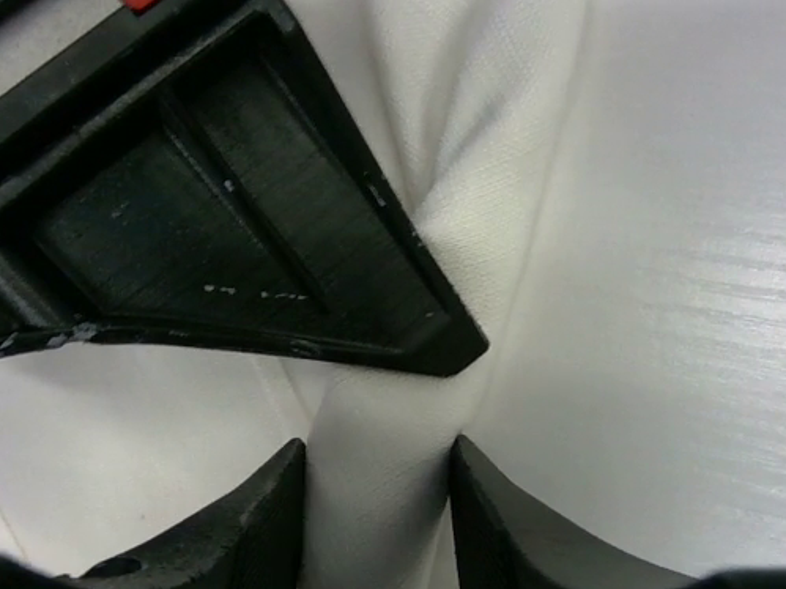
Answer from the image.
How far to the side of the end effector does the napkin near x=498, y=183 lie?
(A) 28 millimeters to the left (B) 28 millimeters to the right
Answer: B
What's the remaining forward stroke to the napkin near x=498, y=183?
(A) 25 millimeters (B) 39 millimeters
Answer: B
